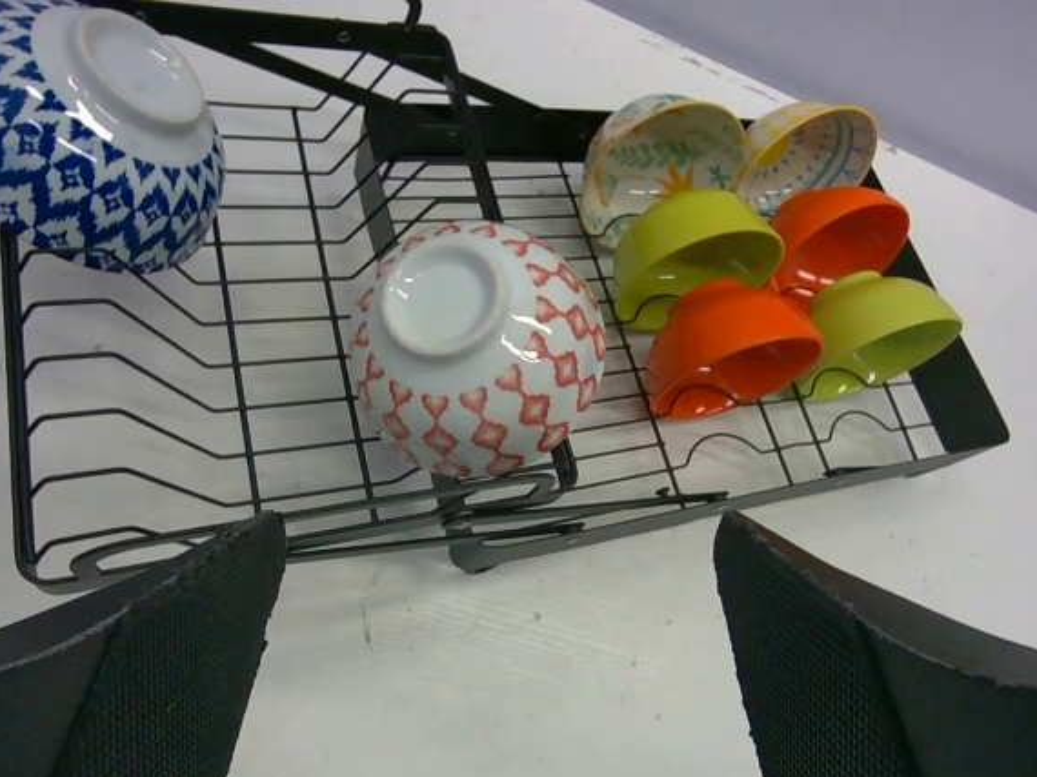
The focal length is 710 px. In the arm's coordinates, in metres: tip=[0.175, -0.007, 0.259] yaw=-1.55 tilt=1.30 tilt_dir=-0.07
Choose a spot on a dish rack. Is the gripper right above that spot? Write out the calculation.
Dish rack: at (184, 401)
Where the gripper would land: (350, 688)
Gap right in the image ~ -0.105 m
Gap up in the image ~ 0.142 m
Image right, in the arm's axes = (cos(yaw), sin(yaw)) = (cos(-1.55), sin(-1.55)) = (0.021, -1.000)
Image up, in the arm's axes = (-sin(yaw), cos(yaw)) = (1.000, 0.021)
Move = gap right * image right + gap up * image up = -0.105 * (0.021, -1.000) + 0.142 * (1.000, 0.021) = (0.140, 0.108) m
Goal = tip + move = (0.175, -0.007) + (0.140, 0.108) = (0.315, 0.101) m
Distance to move = sqrt(0.140**2 + 0.108**2) = 0.177 m
Lined up (within 0.02 m)? 0.177 >= 0.02, so no
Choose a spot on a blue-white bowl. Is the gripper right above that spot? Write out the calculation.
Blue-white bowl: at (75, 128)
Where the gripper would land: (350, 688)
Gap right in the image ~ -0.133 m
Gap up in the image ~ 0.165 m
Image right, in the arm's axes = (cos(yaw), sin(yaw)) = (cos(-1.55), sin(-1.55)) = (0.021, -1.000)
Image up, in the arm's axes = (-sin(yaw), cos(yaw)) = (1.000, 0.021)
Move = gap right * image right + gap up * image up = -0.133 * (0.021, -1.000) + 0.165 * (1.000, 0.021) = (0.162, 0.136) m
Goal = tip + move = (0.175, -0.007) + (0.162, 0.136) = (0.337, 0.129) m
Distance to move = sqrt(0.162**2 + 0.136**2) = 0.212 m
Lined up (within 0.02 m)? 0.212 >= 0.02, so no
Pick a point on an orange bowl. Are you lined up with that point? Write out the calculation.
Orange bowl: at (734, 344)
Where the gripper would land: (350, 688)
Gap right in the image ~ 0.176 m
Gap up in the image ~ 0.174 m
Image right, in the arm's axes = (cos(yaw), sin(yaw)) = (cos(-1.55), sin(-1.55)) = (0.021, -1.000)
Image up, in the arm's axes = (-sin(yaw), cos(yaw)) = (1.000, 0.021)
Move = gap right * image right + gap up * image up = 0.176 * (0.021, -1.000) + 0.174 * (1.000, 0.021) = (0.178, -0.172) m
Goal = tip + move = (0.175, -0.007) + (0.178, -0.172) = (0.353, -0.179) m
Distance to move = sqrt(0.178**2 + (-0.172)**2) = 0.248 m
Lined up (within 0.02 m)? 0.248 >= 0.02, so no
